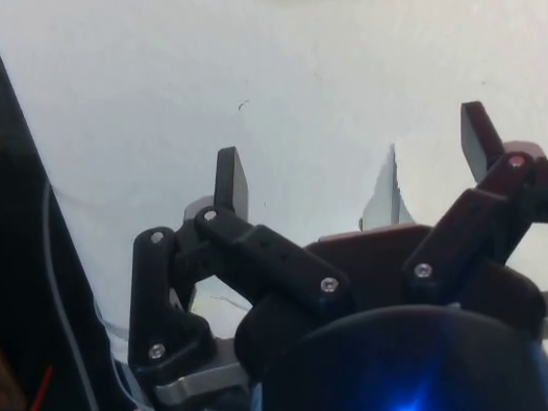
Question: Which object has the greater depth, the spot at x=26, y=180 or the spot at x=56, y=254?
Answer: spot at x=26, y=180

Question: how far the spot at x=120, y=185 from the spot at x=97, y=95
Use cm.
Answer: 11.1

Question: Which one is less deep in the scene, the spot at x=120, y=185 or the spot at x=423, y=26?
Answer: spot at x=423, y=26

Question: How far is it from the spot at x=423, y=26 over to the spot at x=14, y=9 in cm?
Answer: 36.7

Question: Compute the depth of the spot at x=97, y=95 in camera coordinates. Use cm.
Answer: 63.1

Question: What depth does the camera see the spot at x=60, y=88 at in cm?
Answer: 63.1

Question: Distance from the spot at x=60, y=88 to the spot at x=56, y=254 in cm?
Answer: 70.8

